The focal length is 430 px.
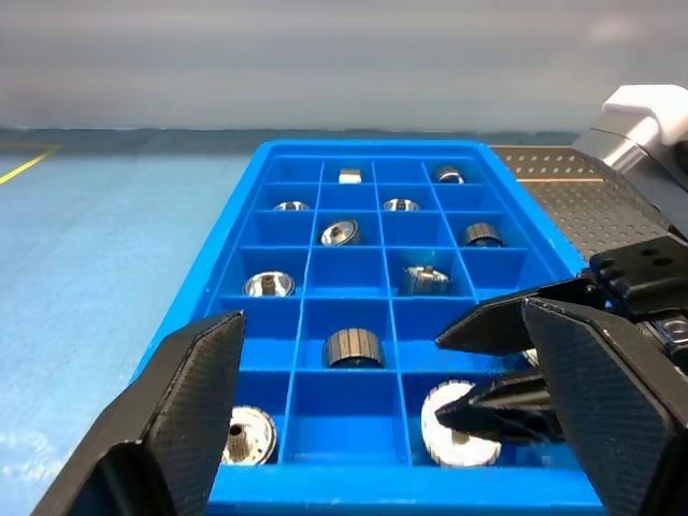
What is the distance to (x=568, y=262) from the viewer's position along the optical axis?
0.800ft

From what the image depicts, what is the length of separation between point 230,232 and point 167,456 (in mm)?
214

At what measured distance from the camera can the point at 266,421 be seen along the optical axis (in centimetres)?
18.8

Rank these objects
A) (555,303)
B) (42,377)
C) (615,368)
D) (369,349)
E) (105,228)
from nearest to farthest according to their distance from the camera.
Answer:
1. (615,368)
2. (555,303)
3. (369,349)
4. (42,377)
5. (105,228)

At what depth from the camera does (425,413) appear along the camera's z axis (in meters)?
0.190

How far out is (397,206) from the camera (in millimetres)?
358

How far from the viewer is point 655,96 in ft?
0.397

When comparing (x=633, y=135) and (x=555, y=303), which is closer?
(x=555, y=303)

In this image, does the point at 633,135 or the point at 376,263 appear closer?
the point at 633,135

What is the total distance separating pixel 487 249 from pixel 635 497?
23.3 cm

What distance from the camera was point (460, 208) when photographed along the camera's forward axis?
395mm

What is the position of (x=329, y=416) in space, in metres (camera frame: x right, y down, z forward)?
(-0.008, 0.078, 0.214)

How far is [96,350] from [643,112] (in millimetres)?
318

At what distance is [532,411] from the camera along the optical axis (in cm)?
13.7

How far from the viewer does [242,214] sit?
29.6cm

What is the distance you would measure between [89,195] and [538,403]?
51.1 cm

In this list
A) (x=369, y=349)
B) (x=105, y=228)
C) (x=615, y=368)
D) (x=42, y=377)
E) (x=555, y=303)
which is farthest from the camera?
(x=105, y=228)

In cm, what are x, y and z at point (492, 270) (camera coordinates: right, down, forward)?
(10.4, 0.6, 29.5)

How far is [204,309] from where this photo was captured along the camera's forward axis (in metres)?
0.212

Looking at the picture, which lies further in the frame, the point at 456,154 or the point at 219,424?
the point at 456,154

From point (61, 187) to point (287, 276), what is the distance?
382 mm

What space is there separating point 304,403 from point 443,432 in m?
0.068

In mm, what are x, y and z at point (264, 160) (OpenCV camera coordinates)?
(-71, -91, 377)
